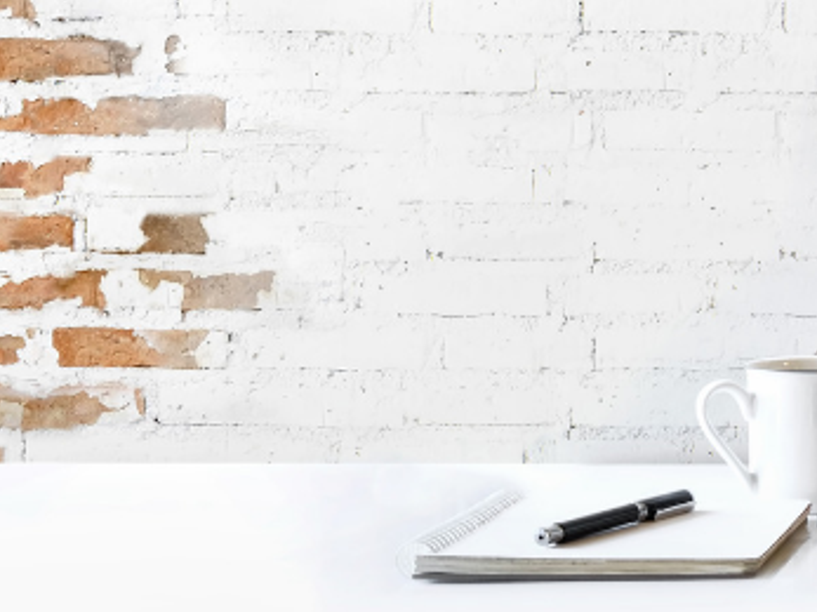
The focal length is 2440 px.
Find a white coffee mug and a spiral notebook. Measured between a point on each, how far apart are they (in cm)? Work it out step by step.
White coffee mug: pixel (815, 429), depth ≈ 133.1 cm
Spiral notebook: pixel (601, 554), depth ≈ 120.1 cm
Gap across the image ≈ 11.9 cm
Depth gap = 133.1 − 120.1 = 13.0 cm
Distance = √(gap across the image² + depth gap²) = √(11.9² + 13.0²) = 17.6 cm
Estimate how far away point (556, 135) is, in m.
1.516
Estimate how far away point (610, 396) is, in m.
1.521
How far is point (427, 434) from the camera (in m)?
1.526
